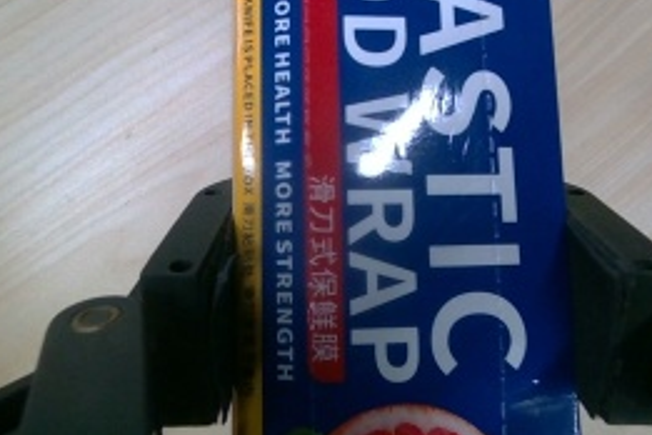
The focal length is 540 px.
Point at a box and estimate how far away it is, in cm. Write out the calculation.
Location: (400, 193)
Edges: (236, 182), (560, 182)
Apparent size = 560 - 236 = 324 px
Real size ≈ 5.2 cm
Distance = focal length · real size / apparent size = 540 · 5.2 / 324 = 8.7 cm
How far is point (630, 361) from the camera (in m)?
0.074
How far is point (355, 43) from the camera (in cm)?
8.9
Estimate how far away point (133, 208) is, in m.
0.223
